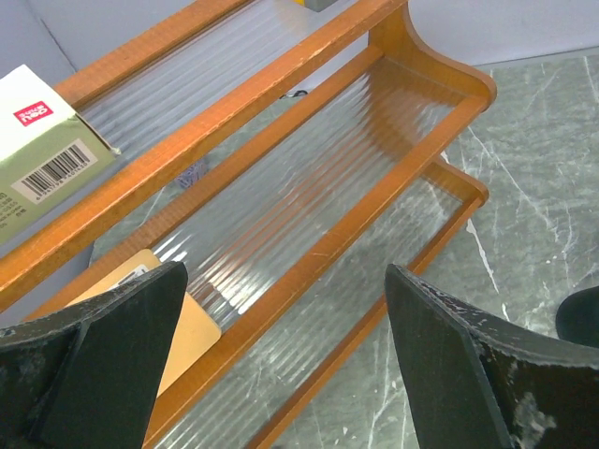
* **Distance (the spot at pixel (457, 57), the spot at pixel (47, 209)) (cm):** 65.2
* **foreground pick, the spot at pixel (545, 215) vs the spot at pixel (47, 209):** spot at pixel (47, 209)
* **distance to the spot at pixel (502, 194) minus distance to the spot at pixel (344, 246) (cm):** 18.8
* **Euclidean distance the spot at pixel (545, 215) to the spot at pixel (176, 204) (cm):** 43.8
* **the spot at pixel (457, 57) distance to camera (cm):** 61.3
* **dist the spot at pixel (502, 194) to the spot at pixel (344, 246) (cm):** 30.4
